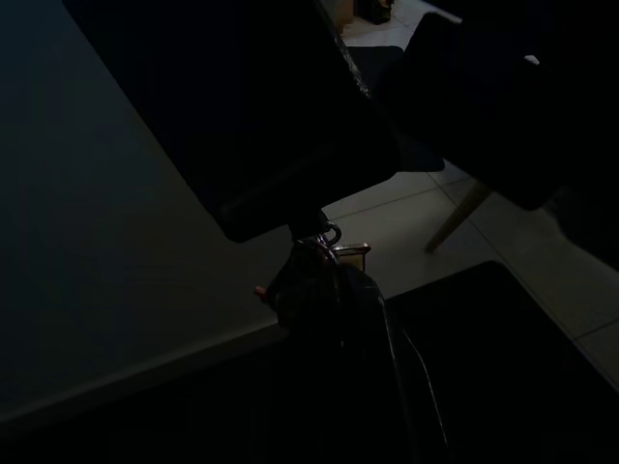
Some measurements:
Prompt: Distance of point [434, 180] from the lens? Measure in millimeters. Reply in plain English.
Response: Somewhere near 1210 millimeters.

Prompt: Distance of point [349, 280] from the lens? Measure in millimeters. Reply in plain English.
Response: Somewhere near 97 millimeters.

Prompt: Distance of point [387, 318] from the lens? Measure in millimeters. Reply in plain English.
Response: Somewhere near 88 millimeters.

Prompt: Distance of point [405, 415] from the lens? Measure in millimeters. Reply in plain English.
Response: Somewhere near 68 millimeters.

